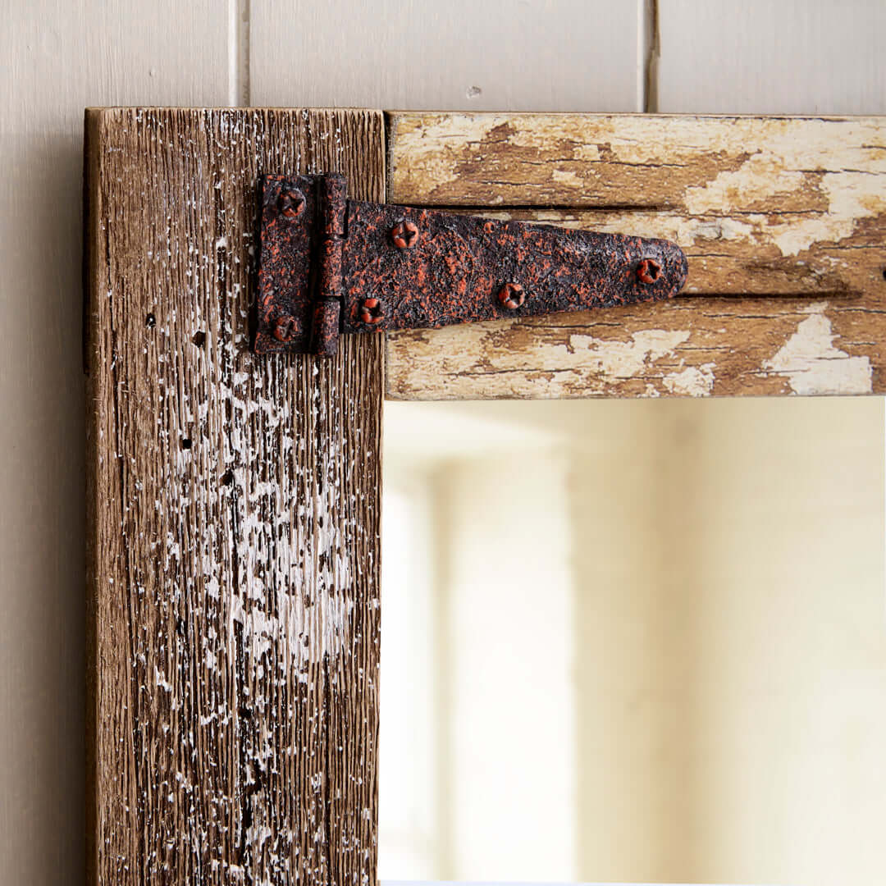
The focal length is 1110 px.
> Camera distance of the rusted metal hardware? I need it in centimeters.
34.3 centimetres.
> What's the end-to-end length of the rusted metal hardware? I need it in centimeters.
13.0 centimetres.
